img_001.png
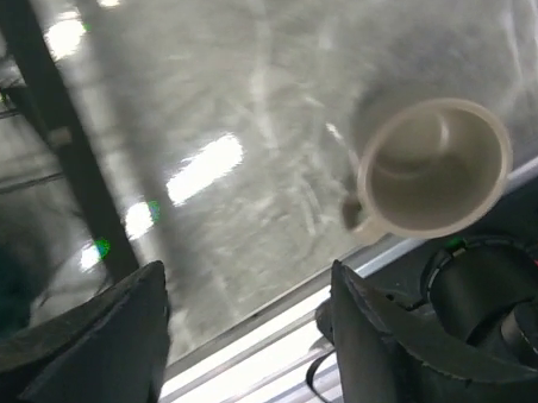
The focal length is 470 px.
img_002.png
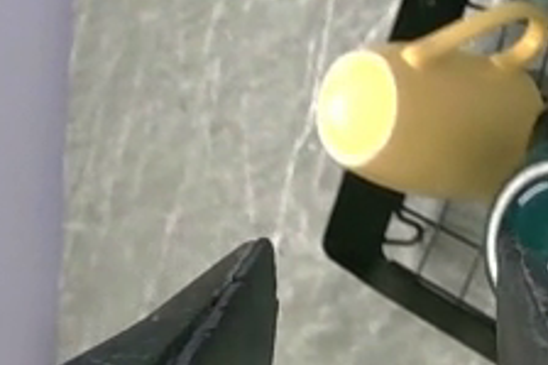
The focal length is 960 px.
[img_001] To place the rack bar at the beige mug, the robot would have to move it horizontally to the right in the image.
